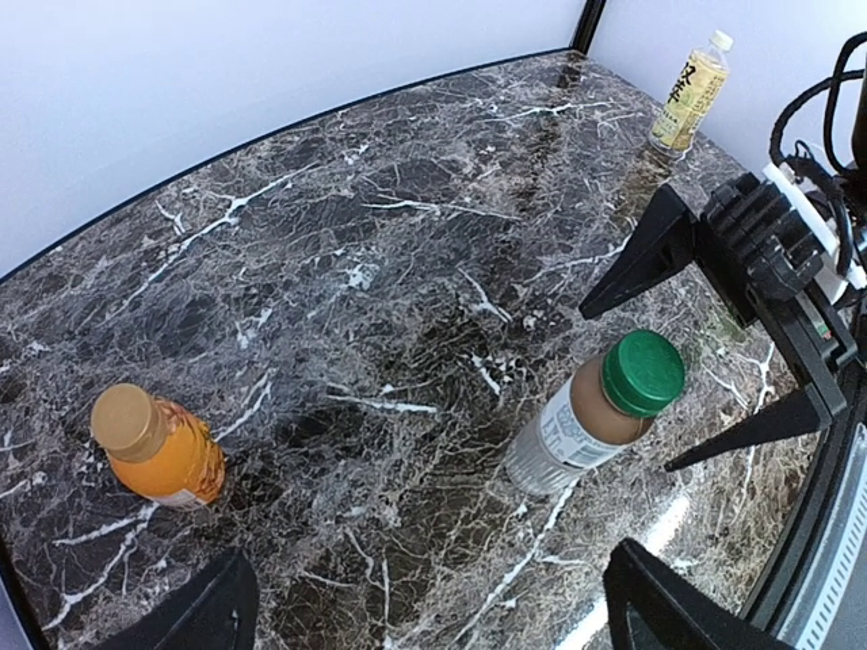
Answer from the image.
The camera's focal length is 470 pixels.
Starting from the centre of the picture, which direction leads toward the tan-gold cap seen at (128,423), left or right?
left

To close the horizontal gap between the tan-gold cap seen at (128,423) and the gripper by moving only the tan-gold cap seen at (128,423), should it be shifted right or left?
right

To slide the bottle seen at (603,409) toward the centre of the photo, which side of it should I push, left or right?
right

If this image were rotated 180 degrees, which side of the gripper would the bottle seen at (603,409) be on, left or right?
left

